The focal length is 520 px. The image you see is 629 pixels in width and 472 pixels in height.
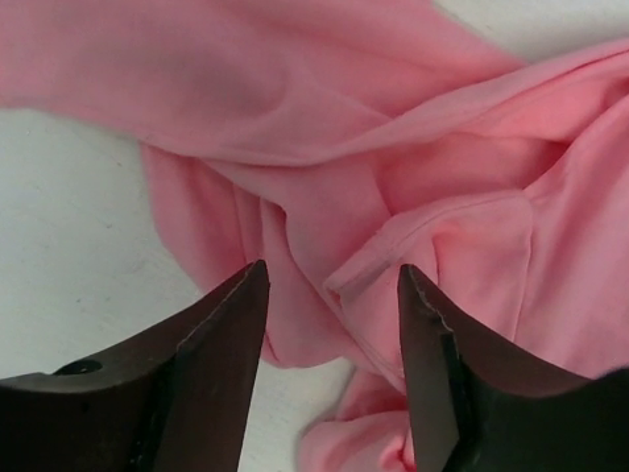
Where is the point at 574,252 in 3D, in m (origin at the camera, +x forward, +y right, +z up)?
(0.165, 0.086, -0.006)

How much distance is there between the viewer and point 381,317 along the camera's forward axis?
166 mm

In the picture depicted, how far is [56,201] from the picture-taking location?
0.653 ft

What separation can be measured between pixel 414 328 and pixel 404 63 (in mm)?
95

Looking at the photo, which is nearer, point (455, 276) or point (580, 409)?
point (580, 409)

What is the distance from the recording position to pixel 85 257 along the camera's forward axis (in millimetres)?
206

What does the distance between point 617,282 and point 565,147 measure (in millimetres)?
53

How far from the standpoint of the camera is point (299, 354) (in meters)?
0.183

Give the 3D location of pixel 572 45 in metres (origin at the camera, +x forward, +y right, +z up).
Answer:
(0.182, 0.096, 0.071)

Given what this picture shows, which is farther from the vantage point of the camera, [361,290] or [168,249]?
[168,249]

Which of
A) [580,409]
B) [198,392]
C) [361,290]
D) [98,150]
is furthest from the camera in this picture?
[98,150]

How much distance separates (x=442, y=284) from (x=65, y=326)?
0.497ft

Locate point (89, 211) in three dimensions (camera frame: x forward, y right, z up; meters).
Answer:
(0.200, -0.085, 0.009)

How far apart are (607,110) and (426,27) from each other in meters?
0.072

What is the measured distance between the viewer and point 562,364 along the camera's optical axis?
163mm

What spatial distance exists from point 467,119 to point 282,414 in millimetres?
150

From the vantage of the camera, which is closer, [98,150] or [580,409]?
[580,409]

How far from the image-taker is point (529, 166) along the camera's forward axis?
0.599 ft

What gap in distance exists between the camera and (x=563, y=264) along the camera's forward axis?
166 millimetres

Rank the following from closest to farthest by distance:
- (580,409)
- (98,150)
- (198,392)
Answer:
(580,409) → (198,392) → (98,150)

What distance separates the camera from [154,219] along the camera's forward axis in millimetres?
190

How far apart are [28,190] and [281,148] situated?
104 millimetres

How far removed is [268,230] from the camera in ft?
0.579
